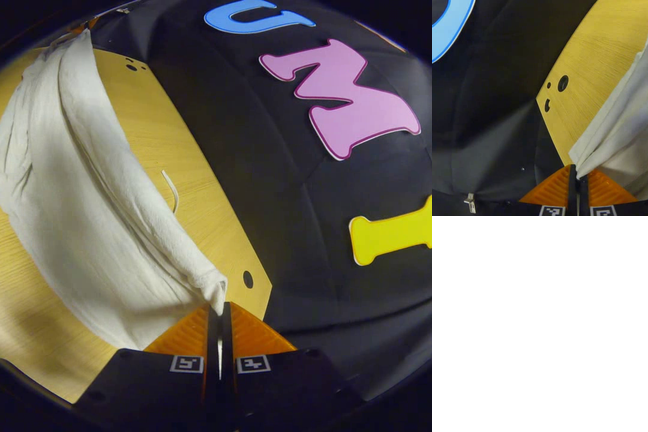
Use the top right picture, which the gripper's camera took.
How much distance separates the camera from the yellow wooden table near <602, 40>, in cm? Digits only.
32.0
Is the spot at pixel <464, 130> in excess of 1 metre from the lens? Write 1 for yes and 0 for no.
0
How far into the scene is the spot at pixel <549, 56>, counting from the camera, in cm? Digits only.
49.1
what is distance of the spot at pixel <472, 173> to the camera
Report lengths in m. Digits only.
0.492
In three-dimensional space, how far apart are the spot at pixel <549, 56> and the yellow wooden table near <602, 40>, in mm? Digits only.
212
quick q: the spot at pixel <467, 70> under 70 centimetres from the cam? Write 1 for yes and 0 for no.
1
